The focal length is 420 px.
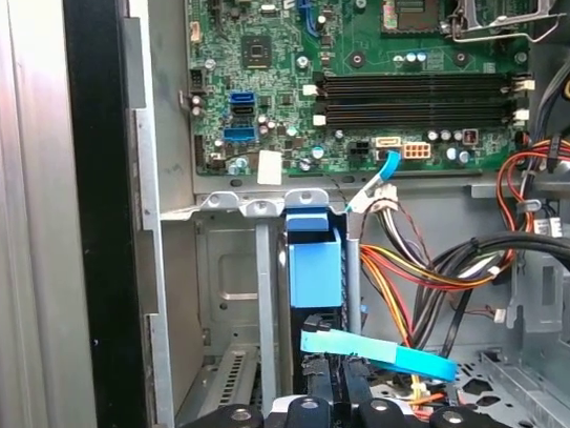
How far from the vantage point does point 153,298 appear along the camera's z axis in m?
0.159

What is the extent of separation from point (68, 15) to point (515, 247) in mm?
255

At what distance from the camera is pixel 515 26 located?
0.926 ft

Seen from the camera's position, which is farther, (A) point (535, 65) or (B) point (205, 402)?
(A) point (535, 65)

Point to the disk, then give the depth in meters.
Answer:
(314, 268), 0.167 meters

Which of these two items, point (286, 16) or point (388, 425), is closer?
point (388, 425)

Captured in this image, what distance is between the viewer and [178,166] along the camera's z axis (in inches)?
10.95

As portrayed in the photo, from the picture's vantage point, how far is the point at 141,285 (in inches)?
6.14

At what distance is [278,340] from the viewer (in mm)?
178

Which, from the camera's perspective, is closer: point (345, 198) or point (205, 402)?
point (205, 402)

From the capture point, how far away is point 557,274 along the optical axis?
0.260m

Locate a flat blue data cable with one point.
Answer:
(387, 352)

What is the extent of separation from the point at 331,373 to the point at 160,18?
215 millimetres

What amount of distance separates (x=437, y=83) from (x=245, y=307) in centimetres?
22.0

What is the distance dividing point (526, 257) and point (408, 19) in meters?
0.183

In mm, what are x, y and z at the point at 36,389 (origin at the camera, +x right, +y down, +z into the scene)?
(-199, 141, 335)

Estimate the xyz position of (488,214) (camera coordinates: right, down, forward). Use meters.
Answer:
(0.159, 0.000, 0.315)

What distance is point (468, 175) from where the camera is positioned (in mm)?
312

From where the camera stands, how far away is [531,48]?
11.77 inches

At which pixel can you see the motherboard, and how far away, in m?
[366,32], 0.297 m
